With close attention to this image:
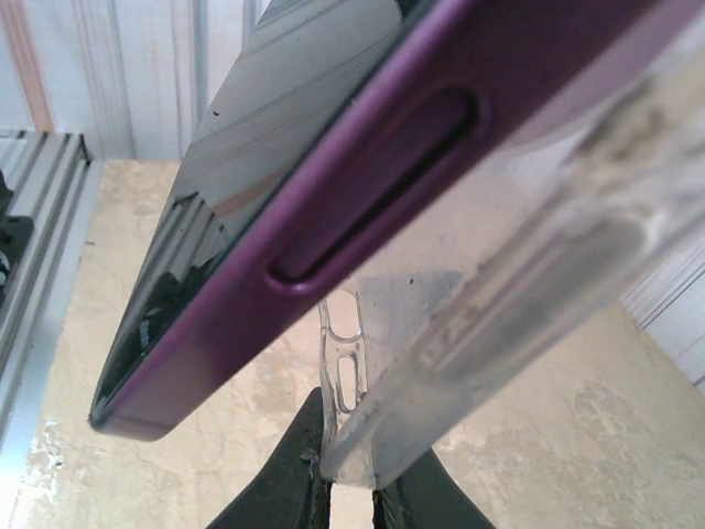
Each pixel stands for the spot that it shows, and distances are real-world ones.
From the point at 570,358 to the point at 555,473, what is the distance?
0.157m

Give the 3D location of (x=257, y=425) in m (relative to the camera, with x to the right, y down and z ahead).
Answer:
(-0.083, 0.146, 0.386)

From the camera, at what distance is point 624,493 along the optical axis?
0.407 m

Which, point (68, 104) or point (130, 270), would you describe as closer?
point (130, 270)

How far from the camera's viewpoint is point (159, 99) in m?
0.664

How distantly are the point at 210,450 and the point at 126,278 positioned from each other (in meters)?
0.226

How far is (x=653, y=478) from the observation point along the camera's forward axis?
1.390 ft

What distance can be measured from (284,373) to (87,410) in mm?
172

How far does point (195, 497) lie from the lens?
0.335 meters

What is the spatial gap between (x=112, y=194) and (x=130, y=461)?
1.229 feet

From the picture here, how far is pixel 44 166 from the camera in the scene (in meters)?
0.593

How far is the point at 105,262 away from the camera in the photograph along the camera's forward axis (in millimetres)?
491

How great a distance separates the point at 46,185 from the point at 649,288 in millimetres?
816

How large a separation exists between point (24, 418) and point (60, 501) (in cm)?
8.2

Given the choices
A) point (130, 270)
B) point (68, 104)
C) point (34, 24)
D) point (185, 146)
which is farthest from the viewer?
point (185, 146)

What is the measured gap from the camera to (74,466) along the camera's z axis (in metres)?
0.334

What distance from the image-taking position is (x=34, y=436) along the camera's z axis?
0.344 metres

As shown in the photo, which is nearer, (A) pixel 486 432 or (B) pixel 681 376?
(A) pixel 486 432

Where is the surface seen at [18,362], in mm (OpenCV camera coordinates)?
(-299, 90, 388)

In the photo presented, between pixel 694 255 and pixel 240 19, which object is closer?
pixel 694 255

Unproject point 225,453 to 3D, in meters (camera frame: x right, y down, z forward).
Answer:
(-0.105, 0.161, 0.363)

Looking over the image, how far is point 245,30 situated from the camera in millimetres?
626

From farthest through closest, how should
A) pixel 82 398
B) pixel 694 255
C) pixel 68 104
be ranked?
pixel 68 104, pixel 694 255, pixel 82 398
